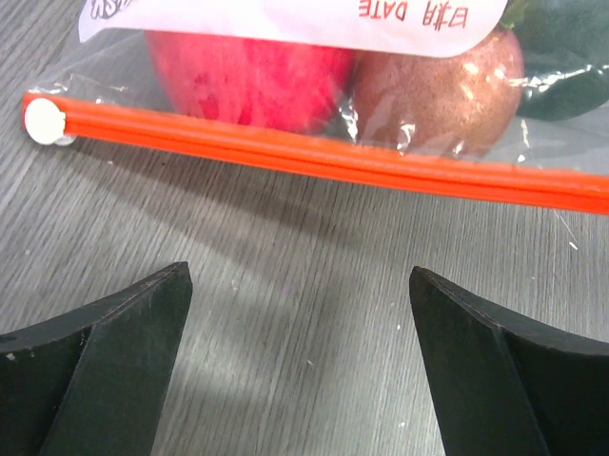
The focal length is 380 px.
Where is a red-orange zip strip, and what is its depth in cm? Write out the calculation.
Pixel: (320, 157)
Endpoints: (313, 175), (318, 138)
Size in the image = √((318 - 313)² + (175 - 138)²) = 37 px
Real size ≈ 1.2 cm
Distance = focal length · real size / size in the image = 380 · 1.2 / 37 = 12.3 cm
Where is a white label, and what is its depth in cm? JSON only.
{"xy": [423, 28], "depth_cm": 10.0}
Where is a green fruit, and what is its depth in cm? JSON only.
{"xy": [563, 33], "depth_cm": 10.4}
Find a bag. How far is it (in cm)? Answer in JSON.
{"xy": [463, 99], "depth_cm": 10.8}
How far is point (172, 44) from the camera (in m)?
0.113
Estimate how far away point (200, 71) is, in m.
0.114
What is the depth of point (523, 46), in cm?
10.6
